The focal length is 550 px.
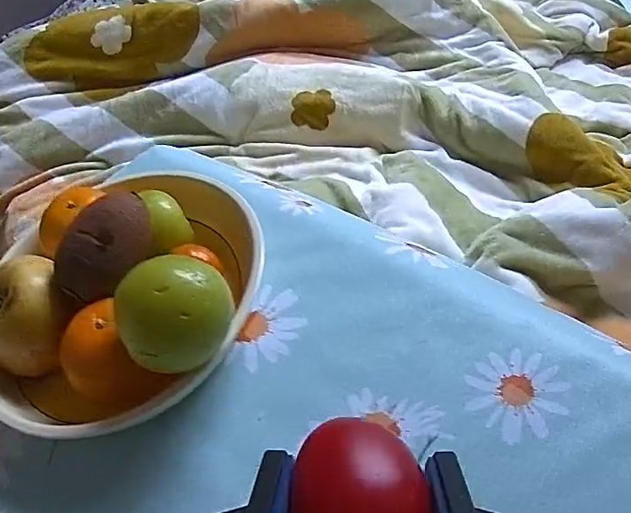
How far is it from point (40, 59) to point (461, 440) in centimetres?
96.6

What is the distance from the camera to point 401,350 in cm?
28.8

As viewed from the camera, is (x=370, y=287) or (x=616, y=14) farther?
(x=616, y=14)

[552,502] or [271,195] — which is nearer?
[552,502]

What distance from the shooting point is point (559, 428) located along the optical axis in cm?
24.3

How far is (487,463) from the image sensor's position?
0.237 m

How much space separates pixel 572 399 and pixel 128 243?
0.808 ft

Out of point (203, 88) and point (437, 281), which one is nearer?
point (437, 281)

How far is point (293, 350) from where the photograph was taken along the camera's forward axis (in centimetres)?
29.8

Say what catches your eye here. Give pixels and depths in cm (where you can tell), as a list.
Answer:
- bowl (239, 277)
- red tomato-like fruit (359, 497): 9.5 cm
- daisy-print tablecloth (577, 482): 22.1 cm

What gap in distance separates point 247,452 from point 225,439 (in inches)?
0.58

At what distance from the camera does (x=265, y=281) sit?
13.23 inches

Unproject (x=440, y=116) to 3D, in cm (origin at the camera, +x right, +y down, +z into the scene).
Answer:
(16.2, -19.0, 69.8)

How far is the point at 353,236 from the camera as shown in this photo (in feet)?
1.160

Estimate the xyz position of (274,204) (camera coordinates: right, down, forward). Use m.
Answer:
(-0.029, -0.037, 0.386)

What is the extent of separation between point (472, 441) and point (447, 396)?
2.8 cm

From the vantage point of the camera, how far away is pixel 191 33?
2.840 feet

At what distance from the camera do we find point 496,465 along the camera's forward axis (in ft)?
0.772
